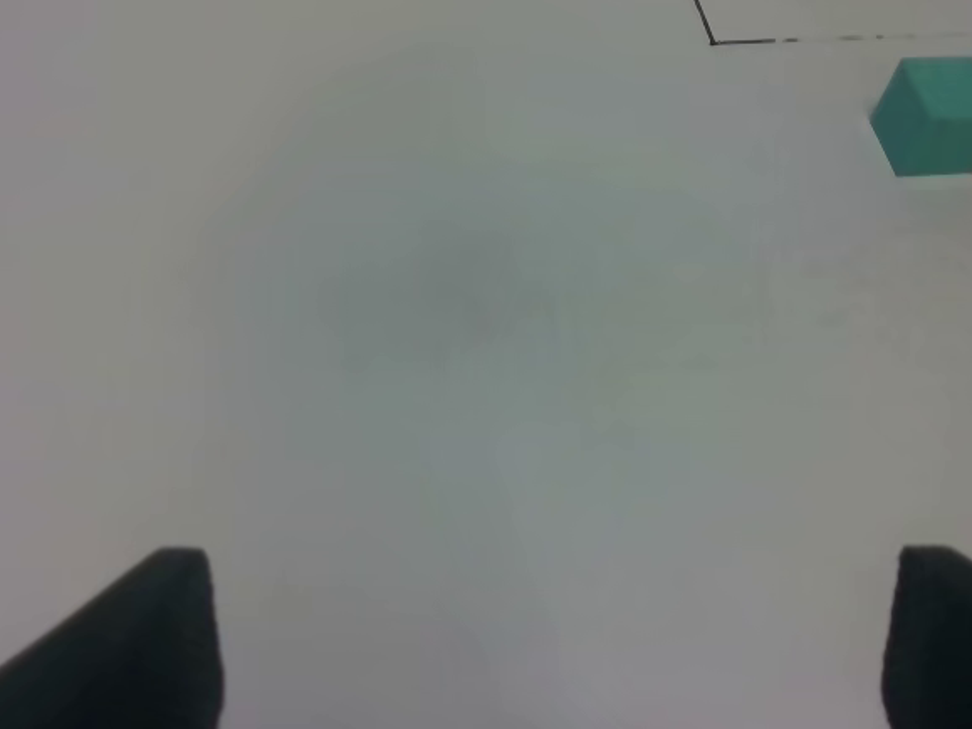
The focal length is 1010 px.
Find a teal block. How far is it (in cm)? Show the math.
Pixel: (934, 115)
Edge pixels: (937, 57), (942, 173)
Apparent size = √((942 − 937)² + (173 − 57)²) = 116 px
Actual size ≈ 5.5 cm
Distance from the camera = focal length × actual size / apparent size = 1010 × 5.5 / 116 = 47.9 cm
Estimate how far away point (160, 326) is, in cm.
40.0
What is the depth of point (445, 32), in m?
0.521
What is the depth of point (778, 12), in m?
0.561
